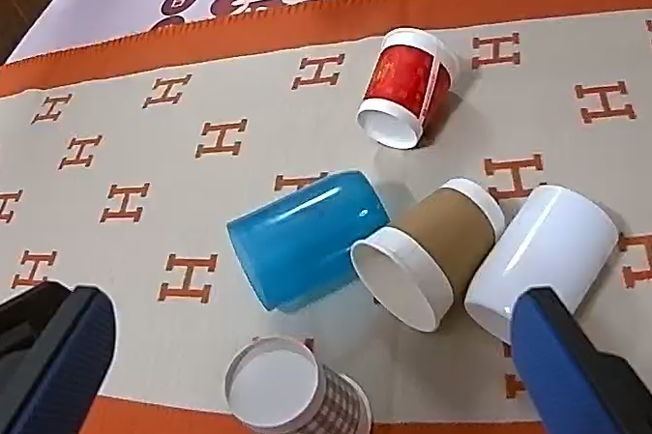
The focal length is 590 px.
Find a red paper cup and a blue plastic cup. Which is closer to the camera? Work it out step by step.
Red paper cup: at (405, 89), depth ≈ 44.5 cm
Blue plastic cup: at (307, 239), depth ≈ 38.1 cm
Compare the depths: 38.1 < 44.5
Closer to the camera: blue plastic cup
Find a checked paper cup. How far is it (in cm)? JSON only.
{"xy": [302, 408], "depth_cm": 27.0}
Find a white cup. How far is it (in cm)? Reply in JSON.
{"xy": [544, 263], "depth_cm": 31.6}
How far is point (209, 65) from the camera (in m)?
0.632
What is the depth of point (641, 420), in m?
0.071
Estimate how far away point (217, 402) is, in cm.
36.9
